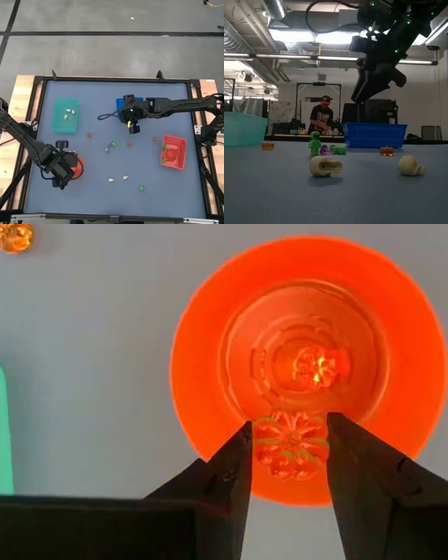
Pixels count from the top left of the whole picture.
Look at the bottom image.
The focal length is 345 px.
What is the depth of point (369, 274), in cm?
14.5
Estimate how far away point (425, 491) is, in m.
0.06
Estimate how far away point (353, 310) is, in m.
0.17
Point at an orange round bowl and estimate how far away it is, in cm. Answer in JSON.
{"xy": [220, 316], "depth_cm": 16.6}
